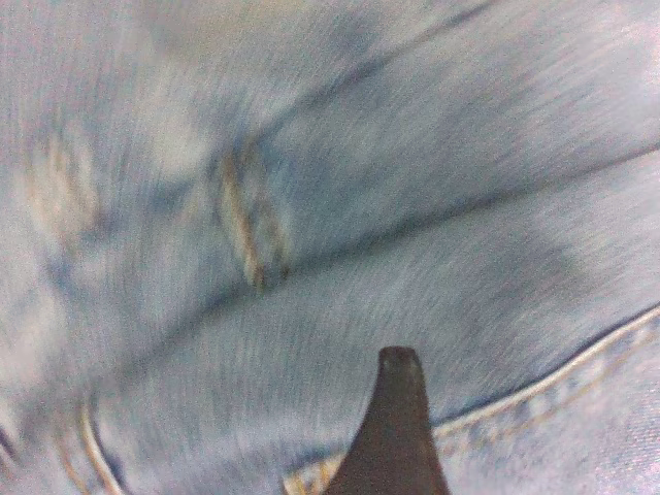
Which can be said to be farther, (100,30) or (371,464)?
(100,30)

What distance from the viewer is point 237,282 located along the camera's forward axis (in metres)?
0.189

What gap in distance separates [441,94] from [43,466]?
16.0cm

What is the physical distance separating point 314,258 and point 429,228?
0.035m

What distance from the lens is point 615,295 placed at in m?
0.186

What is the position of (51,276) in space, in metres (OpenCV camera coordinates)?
(-0.080, 0.006, 0.178)

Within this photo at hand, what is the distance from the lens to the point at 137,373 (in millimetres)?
191

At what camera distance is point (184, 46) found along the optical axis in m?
0.170

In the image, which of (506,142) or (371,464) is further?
(506,142)

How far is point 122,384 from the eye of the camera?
0.626ft

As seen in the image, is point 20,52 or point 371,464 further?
point 20,52

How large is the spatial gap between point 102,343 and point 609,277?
5.87 inches

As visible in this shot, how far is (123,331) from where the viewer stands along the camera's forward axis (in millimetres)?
187

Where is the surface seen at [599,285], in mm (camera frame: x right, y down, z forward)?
(76, 9, 185)

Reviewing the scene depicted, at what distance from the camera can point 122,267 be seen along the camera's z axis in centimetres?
18.2

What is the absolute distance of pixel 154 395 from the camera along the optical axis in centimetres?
19.3

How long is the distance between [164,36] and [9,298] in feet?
0.275

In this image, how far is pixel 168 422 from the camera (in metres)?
0.196

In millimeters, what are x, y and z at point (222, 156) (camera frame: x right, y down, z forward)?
(-32, -28, 179)

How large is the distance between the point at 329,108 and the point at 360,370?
0.079 m
